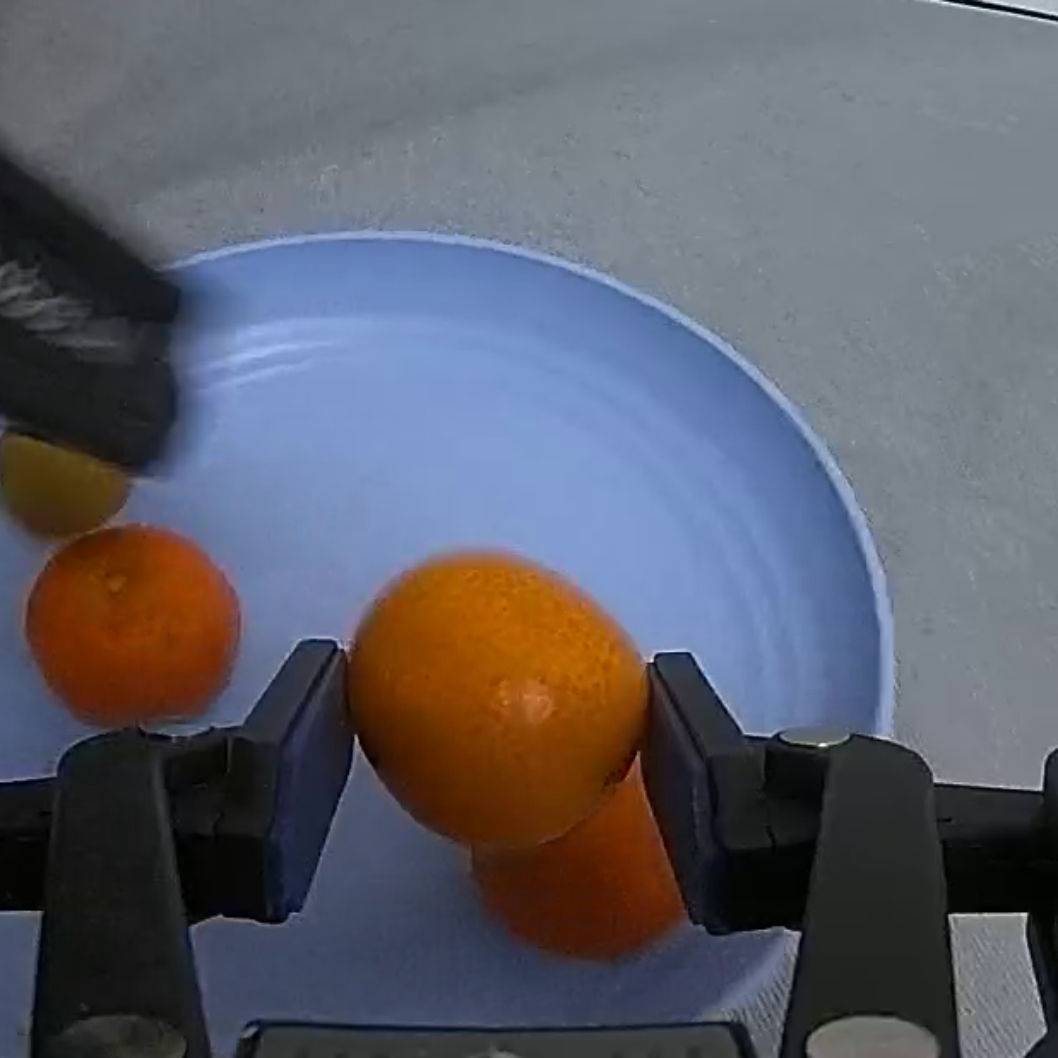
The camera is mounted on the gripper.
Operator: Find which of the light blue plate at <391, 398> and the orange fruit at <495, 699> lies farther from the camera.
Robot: the light blue plate
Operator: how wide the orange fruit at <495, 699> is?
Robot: around 3.1 cm
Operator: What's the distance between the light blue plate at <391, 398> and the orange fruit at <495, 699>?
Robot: around 15.8 cm
